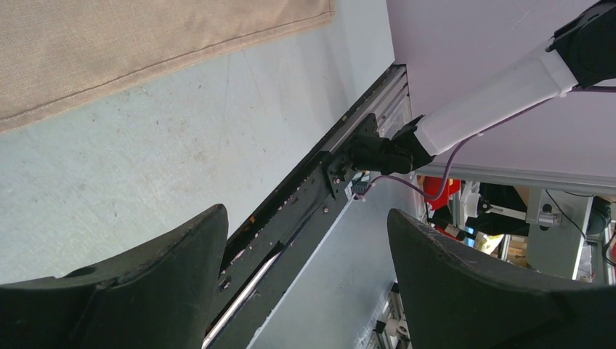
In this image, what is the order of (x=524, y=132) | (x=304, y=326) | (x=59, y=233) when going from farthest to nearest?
(x=524, y=132) > (x=304, y=326) > (x=59, y=233)

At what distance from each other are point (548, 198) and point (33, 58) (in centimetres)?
110.5

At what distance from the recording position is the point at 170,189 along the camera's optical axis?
312 millimetres

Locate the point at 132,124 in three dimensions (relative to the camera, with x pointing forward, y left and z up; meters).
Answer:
(0.276, 0.157, 0.046)

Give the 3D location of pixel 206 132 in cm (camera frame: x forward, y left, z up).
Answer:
(33.9, 11.2, 4.7)

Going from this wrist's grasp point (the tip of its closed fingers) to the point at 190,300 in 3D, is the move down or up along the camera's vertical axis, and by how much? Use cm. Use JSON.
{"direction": "down", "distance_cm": 2.4}

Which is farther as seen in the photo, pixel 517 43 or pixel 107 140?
pixel 517 43

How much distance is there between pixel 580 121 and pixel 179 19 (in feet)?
2.52

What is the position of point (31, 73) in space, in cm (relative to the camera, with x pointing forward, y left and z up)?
(21.8, 19.6, 7.2)

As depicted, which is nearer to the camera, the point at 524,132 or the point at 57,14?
the point at 57,14

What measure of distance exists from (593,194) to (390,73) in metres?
0.53

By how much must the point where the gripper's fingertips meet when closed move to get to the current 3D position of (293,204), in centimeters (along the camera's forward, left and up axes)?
(32.1, 2.3, -2.5)

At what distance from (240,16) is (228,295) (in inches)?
13.11

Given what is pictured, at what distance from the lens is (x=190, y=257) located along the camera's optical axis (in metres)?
0.10

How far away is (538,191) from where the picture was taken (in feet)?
2.93

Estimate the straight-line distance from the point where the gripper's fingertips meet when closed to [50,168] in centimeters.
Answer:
21.2

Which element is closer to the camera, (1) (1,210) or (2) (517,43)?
(1) (1,210)

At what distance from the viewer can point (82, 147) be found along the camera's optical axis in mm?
247

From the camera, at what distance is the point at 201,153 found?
1.102 ft

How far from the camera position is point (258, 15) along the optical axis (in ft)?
1.24

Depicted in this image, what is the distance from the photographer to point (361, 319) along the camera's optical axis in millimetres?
718

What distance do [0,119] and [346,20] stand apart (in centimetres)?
48.4

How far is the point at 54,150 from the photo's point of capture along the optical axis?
233mm

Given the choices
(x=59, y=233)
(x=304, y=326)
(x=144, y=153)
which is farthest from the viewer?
(x=304, y=326)

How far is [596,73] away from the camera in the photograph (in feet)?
1.04

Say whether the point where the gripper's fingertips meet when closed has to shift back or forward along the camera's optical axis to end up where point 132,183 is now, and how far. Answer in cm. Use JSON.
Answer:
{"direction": "forward", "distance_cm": 13.2}

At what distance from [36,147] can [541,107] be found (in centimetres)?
83.0
